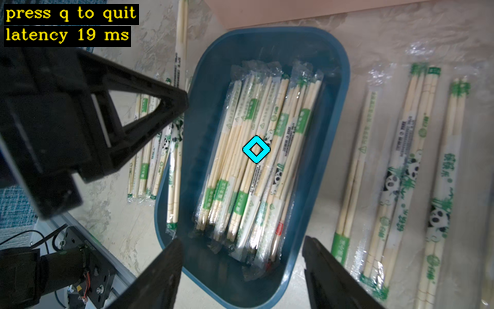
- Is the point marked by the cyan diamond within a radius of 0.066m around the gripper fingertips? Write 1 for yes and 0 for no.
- 0
